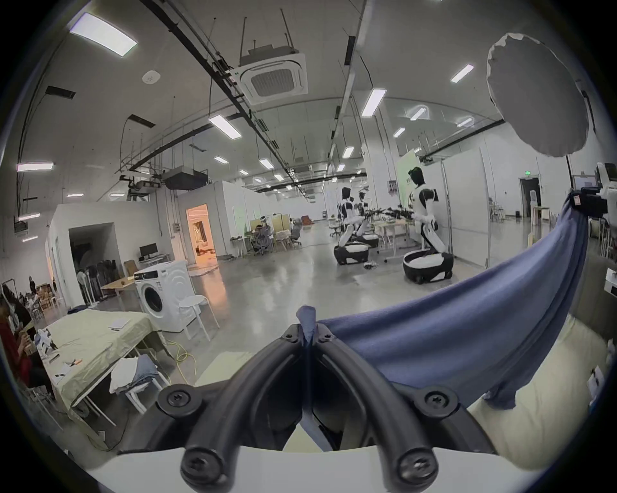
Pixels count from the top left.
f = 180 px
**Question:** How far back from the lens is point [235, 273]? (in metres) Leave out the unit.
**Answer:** 4.5

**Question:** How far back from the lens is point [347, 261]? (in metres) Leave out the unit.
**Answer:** 3.7

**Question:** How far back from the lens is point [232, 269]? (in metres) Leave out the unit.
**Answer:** 5.0

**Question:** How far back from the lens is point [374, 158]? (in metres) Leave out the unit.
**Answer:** 5.3

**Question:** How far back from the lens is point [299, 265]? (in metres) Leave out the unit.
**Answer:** 4.4

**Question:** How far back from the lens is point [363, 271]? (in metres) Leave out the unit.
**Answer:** 3.2

